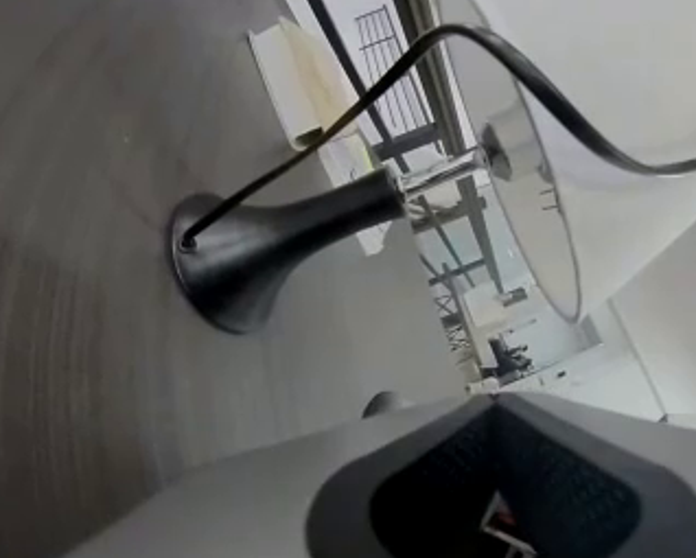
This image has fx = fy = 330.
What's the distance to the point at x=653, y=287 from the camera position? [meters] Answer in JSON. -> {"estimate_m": 2.688}
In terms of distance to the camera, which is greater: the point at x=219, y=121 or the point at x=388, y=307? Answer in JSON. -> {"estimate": "point at x=388, y=307"}
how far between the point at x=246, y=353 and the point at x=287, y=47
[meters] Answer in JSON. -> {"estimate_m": 0.376}
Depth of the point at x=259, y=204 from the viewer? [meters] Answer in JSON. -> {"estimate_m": 0.330}
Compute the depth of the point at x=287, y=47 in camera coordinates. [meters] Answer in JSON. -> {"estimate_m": 0.389}
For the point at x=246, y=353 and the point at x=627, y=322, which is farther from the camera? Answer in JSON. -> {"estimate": "point at x=627, y=322"}
